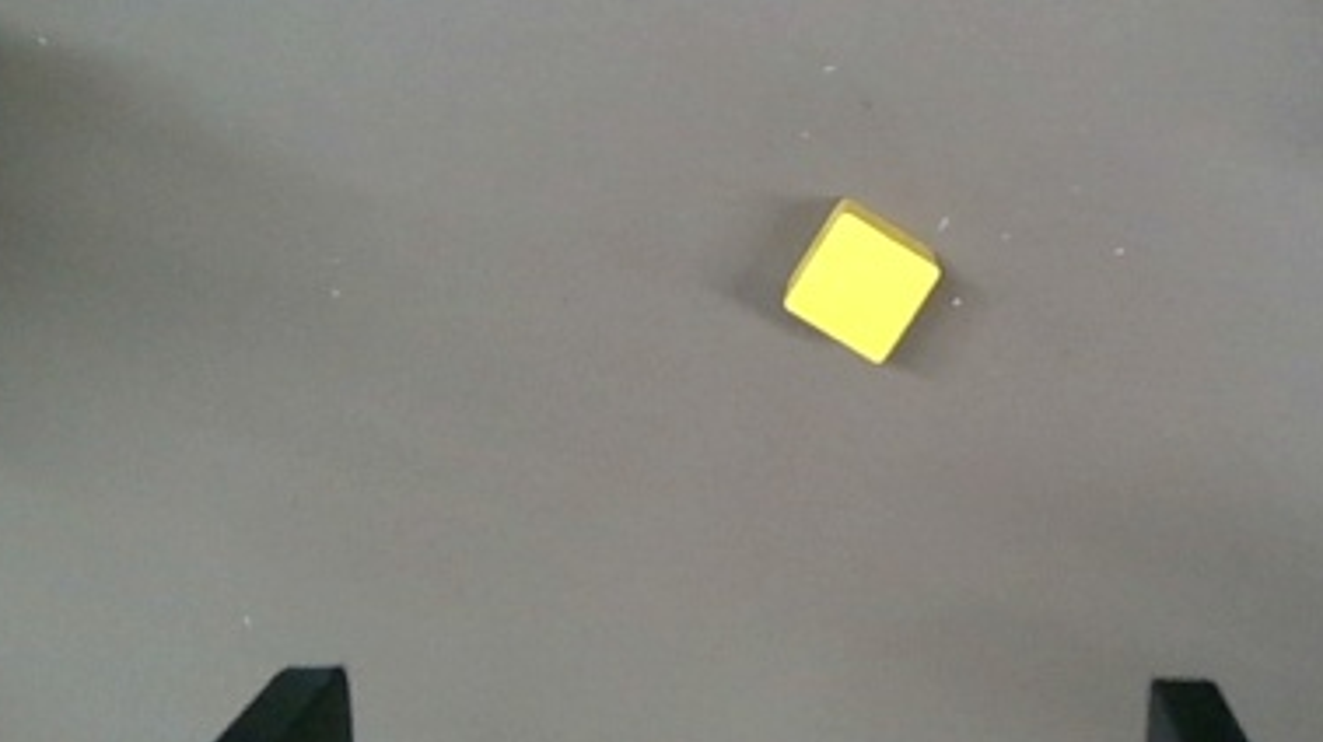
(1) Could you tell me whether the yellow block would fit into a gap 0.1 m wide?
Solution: Yes
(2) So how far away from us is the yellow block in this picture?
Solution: The yellow block sits about 0.578 m away.
